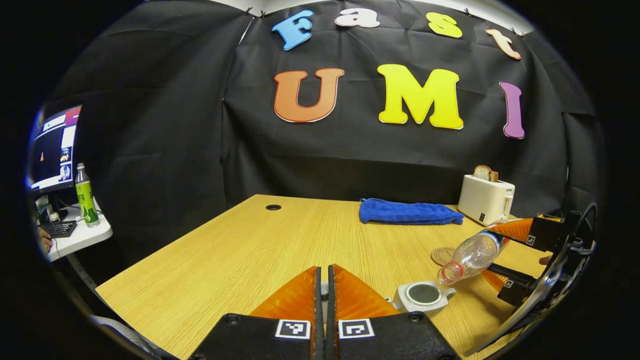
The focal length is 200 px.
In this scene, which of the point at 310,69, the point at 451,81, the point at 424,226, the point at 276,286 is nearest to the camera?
the point at 276,286

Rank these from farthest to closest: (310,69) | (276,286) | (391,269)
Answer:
(310,69) → (391,269) → (276,286)

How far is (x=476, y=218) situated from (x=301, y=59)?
0.996 meters

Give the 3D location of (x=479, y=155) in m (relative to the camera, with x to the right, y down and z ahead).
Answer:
(0.621, -0.118, 0.570)

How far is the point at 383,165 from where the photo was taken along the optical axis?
0.676 meters

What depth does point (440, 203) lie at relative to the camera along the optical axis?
0.655 m

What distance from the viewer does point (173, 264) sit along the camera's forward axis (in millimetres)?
256

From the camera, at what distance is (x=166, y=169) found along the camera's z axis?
1.856 ft

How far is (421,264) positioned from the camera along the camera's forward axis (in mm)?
308

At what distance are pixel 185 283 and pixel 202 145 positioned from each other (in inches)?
26.06

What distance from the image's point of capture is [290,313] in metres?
0.076

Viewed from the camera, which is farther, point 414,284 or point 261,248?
point 261,248

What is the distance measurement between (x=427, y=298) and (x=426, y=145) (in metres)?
0.615

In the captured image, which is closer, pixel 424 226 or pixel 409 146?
pixel 424 226

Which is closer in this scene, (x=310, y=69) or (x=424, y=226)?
(x=424, y=226)

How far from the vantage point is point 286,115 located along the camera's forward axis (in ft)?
2.448

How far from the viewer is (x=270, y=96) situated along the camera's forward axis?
2.468ft

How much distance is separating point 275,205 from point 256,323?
0.619 meters

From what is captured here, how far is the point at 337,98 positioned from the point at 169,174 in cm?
73.2

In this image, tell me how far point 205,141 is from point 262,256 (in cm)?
63.9

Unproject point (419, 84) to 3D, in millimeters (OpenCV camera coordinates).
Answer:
(377, -429, 599)

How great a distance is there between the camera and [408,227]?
0.490m

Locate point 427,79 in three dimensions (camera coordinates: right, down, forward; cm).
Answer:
(41.5, -45.5, 58.4)
